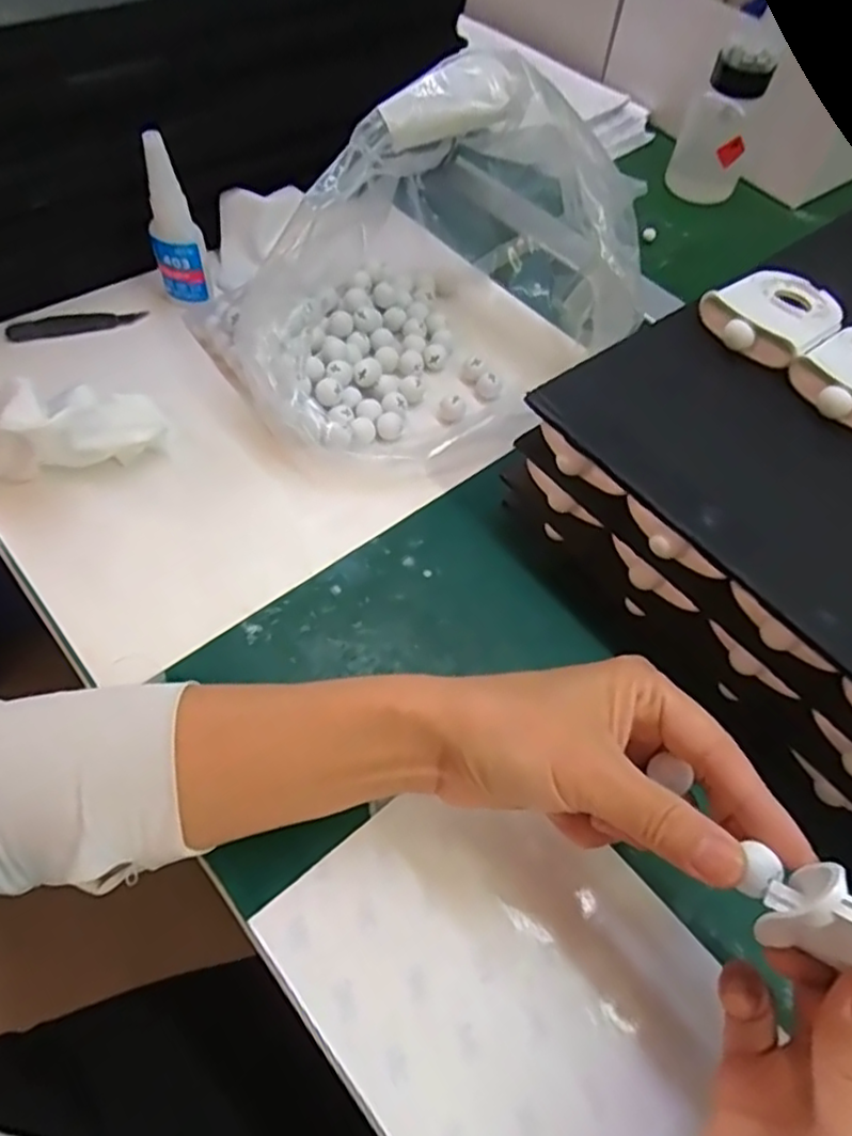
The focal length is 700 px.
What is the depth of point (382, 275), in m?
0.342
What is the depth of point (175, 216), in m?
0.428
